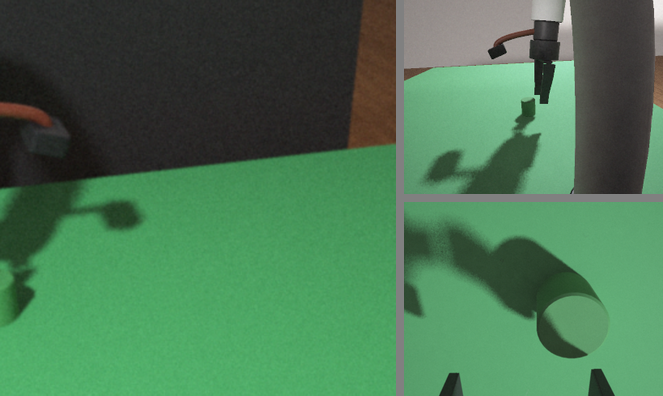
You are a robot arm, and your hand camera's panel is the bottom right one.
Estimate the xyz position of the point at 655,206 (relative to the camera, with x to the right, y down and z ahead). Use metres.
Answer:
(0.079, -0.060, 0.169)

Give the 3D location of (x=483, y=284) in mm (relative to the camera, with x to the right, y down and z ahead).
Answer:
(-37, -11, 188)

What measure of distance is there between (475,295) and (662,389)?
172 mm

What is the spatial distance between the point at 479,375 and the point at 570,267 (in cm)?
11.6

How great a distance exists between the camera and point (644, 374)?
21.3 cm

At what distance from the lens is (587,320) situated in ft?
0.475

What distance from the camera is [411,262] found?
183mm

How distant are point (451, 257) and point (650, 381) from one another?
7.32 inches

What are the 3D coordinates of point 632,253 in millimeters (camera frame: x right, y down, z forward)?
(68, -31, 179)

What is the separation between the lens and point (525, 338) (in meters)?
0.203

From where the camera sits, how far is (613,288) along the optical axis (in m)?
0.188

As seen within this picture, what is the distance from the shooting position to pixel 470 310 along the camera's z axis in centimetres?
19.5

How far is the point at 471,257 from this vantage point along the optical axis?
0.181 m

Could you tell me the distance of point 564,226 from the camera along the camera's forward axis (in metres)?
0.173

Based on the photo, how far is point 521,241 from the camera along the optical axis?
0.581 ft
